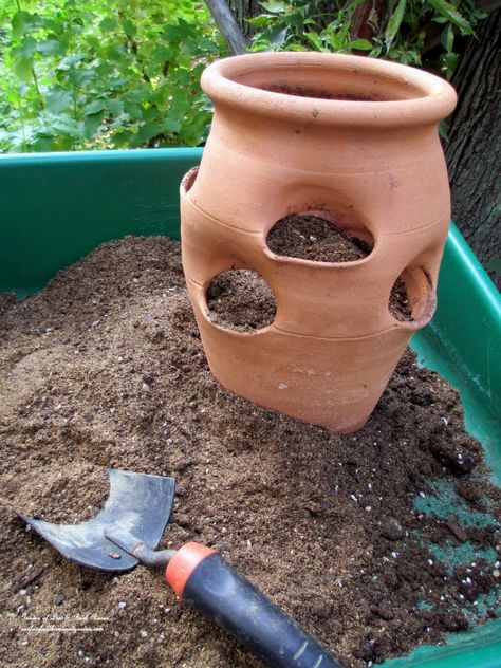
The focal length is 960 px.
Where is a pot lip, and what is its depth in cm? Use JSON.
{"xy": [320, 107], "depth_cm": 70.5}
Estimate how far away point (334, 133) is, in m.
0.72
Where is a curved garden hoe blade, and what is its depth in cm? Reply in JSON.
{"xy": [117, 513], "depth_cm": 81.5}
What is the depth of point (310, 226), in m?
0.89
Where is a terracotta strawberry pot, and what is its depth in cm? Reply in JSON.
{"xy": [336, 180], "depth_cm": 73.6}
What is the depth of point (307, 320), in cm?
77.4
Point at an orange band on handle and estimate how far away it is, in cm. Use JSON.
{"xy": [185, 564], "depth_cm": 71.8}
